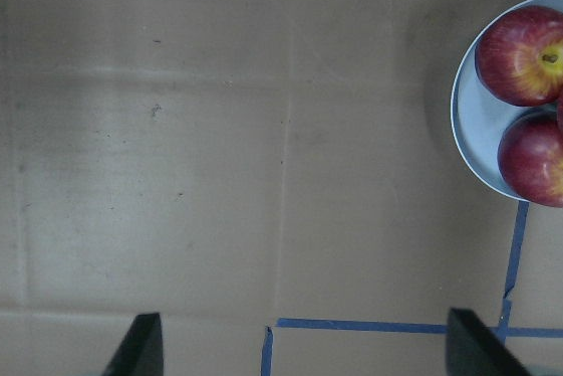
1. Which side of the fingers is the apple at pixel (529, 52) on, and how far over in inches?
Right: 7.1 inches
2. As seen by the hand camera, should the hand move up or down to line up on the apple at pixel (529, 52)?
Up
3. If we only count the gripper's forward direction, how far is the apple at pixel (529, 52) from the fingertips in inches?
7.8 inches
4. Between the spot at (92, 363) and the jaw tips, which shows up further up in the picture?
The jaw tips
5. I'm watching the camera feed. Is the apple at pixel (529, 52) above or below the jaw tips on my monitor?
Above
